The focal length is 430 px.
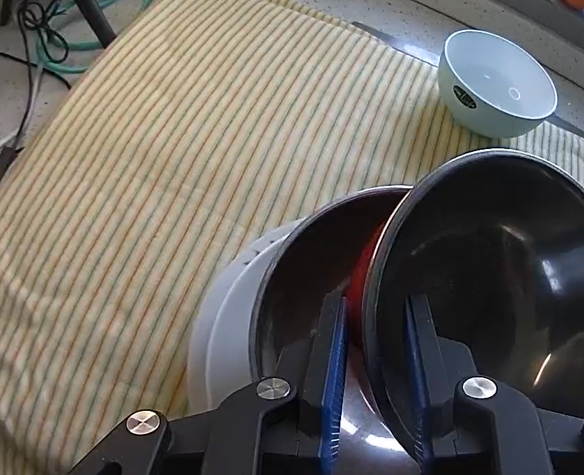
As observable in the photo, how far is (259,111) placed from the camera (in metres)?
0.318

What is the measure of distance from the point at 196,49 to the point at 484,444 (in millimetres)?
356

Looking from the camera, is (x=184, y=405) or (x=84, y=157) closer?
(x=184, y=405)

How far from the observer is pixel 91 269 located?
0.258 meters

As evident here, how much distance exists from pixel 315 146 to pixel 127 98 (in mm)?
155

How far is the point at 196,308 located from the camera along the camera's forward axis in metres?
0.258

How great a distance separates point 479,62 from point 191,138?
0.256 metres

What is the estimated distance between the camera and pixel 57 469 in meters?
0.209

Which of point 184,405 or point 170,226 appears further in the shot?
point 170,226

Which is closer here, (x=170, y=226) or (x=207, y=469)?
(x=207, y=469)

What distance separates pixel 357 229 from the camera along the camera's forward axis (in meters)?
0.183

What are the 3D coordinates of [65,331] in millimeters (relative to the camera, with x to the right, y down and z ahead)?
(-145, 61, 240)

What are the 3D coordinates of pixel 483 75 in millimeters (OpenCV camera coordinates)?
(168, -144, 335)

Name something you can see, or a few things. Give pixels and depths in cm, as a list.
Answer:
- steel bowl (301, 290): 17.4 cm

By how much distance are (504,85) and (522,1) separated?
19.2 centimetres

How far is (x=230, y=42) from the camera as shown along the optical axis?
34.7 cm

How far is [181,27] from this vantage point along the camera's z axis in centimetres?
34.6

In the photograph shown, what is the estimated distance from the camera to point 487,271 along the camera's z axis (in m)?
0.155
